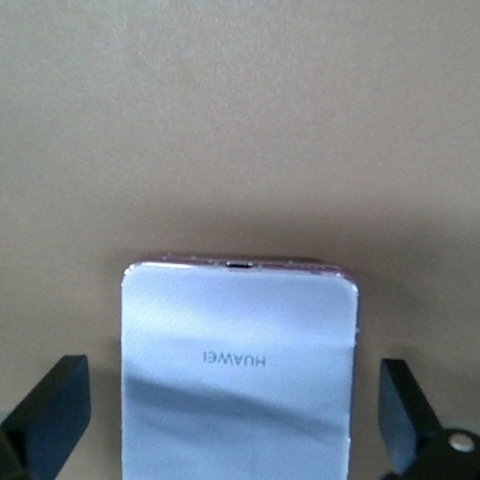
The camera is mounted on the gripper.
The end-effector-frame vertical offset from the gripper line to the pale phone comes out to 0.014 metres up.
